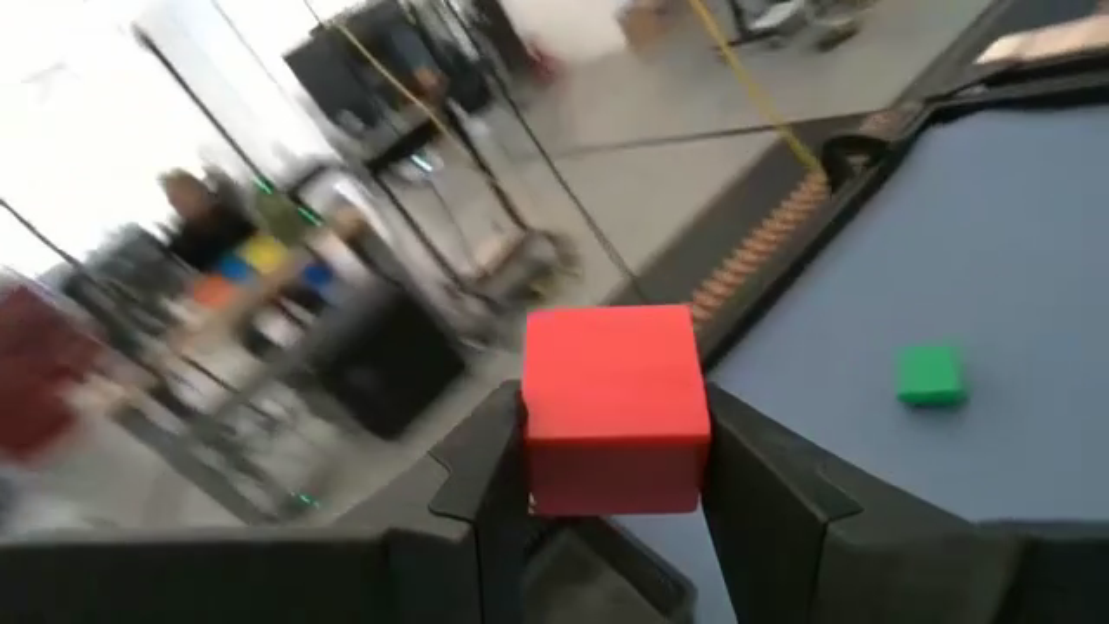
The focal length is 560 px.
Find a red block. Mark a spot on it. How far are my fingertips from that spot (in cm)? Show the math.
Where the fingertips would meet: at (611, 415), depth ≈ 11.0 cm
Red block: at (614, 430), depth ≈ 8.9 cm
Forward = object depth - fingertip depth = 8.9 - 11.0 = -2.1 cm
Right of the fingertips ≈ -0.1 cm
Down from the fingertips ≈ -0.1 cm
Distance = sqrt(forward^2 + right^2 + down^2) = sqrt((-2.1)^2 + (-0.1)^2 + (-0.1)^2) = 2.1 cm
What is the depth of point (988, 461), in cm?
28.1
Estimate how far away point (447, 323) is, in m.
2.491
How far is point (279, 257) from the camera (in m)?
2.080
